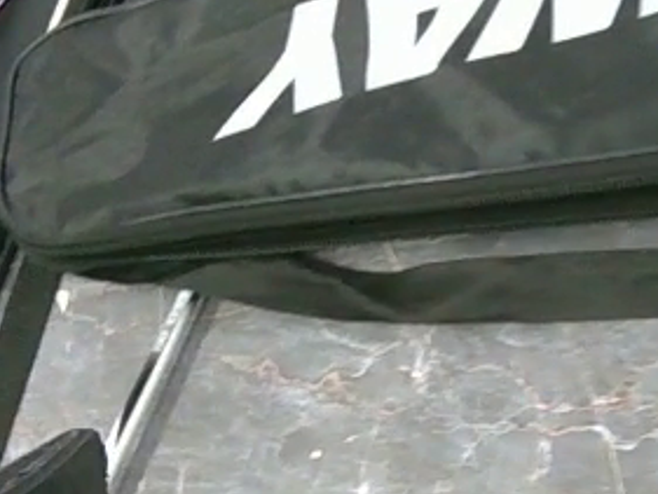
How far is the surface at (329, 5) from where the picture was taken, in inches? Estimated at 13.5 inches.
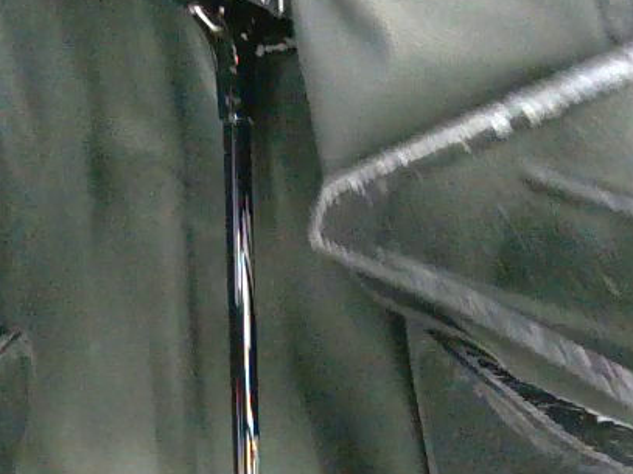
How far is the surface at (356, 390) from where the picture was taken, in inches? Estimated at 9.1 inches.
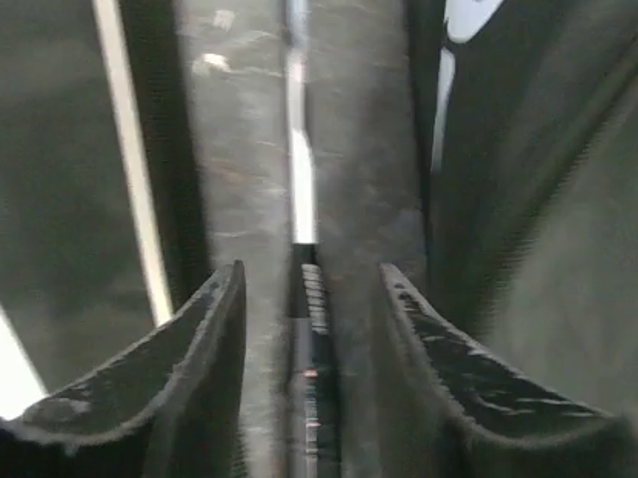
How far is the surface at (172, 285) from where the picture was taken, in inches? Estimated at 9.3 inches.
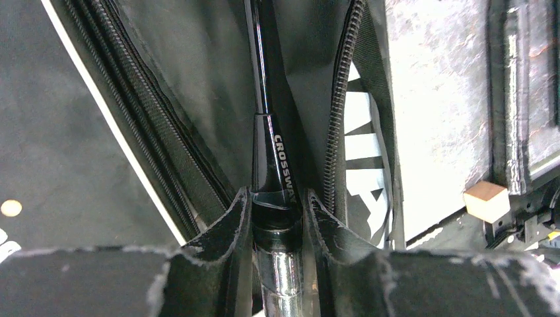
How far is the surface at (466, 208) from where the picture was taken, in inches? Estimated at 11.2 inches.
